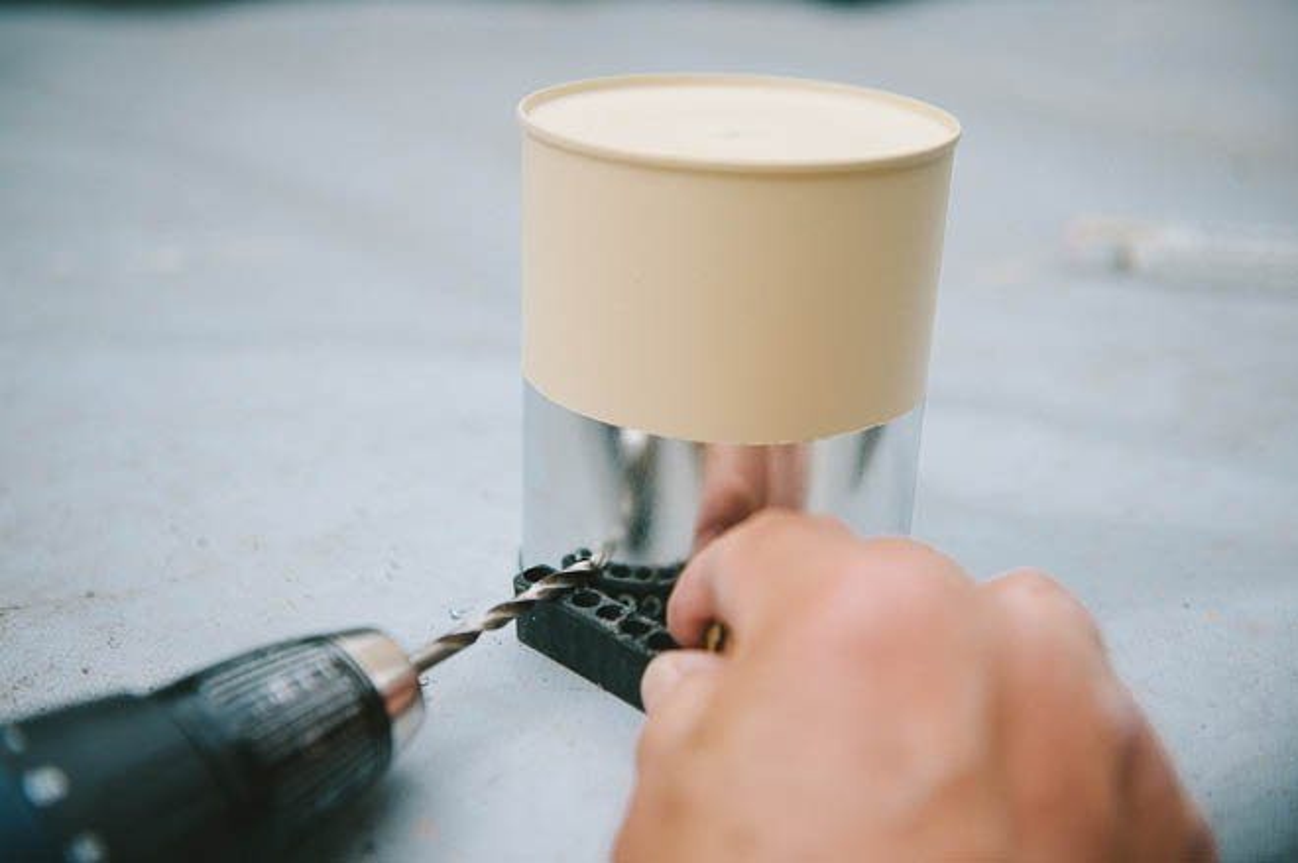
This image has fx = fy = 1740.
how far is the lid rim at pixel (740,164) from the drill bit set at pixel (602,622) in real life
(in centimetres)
It's about 11.4 centimeters.

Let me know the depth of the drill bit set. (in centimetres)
The depth is 40.0 centimeters.

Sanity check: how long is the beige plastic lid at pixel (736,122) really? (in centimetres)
My estimate is 10.0 centimeters.

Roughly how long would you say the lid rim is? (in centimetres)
Maybe 9.4 centimeters.

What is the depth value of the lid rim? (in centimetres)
35.0 centimeters, roughly.

